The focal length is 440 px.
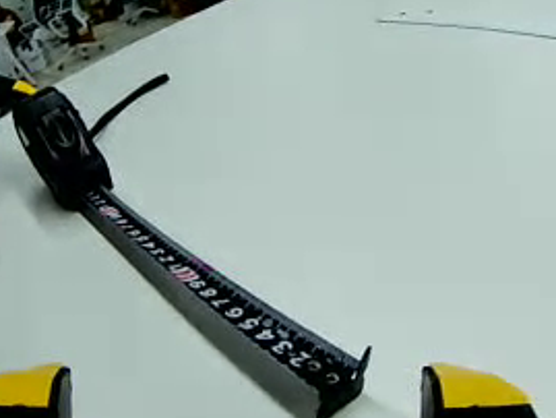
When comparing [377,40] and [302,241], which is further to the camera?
[377,40]

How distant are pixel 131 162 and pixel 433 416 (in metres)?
0.319

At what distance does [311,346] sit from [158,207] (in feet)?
0.535

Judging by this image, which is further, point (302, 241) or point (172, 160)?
point (172, 160)

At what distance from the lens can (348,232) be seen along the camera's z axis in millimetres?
226

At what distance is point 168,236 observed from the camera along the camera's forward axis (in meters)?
0.257

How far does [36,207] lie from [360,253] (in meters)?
0.268

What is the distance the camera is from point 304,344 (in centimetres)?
16.3

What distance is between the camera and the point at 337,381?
14.5cm

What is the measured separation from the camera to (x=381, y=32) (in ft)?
1.499

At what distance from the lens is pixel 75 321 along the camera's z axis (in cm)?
21.5

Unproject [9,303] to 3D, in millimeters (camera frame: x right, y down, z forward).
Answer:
(-169, 64, 237)

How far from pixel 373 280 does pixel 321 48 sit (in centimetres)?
33.3

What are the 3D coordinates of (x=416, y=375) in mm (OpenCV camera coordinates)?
(54, 65, 154)

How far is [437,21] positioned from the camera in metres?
0.450

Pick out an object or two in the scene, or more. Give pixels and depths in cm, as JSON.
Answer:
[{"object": "black tape measure", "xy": [58, 141], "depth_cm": 28.1}]

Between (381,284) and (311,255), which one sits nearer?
(381,284)

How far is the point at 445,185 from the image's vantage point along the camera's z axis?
0.234m
